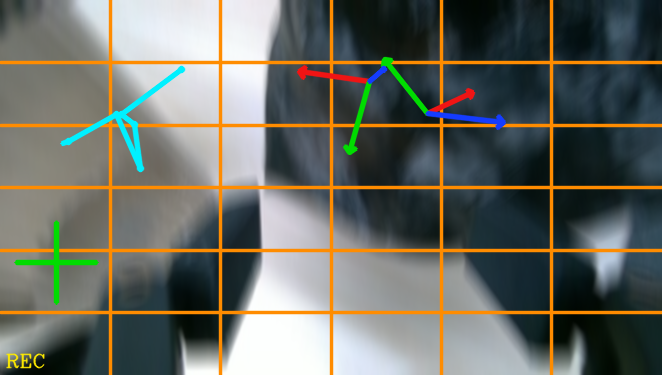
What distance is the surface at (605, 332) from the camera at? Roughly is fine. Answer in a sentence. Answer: It's roughly 61 mm from the lens.
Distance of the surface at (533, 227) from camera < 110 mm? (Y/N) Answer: Y
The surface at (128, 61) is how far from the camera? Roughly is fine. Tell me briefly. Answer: 414 mm or so.
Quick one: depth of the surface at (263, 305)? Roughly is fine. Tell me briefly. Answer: 258 mm or so.
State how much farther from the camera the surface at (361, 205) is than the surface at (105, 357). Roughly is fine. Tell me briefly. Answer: About 201 mm.
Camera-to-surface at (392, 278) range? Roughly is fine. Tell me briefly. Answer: 252 mm from the camera.
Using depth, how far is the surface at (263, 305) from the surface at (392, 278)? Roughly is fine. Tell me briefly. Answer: About 100 mm, straight-line.
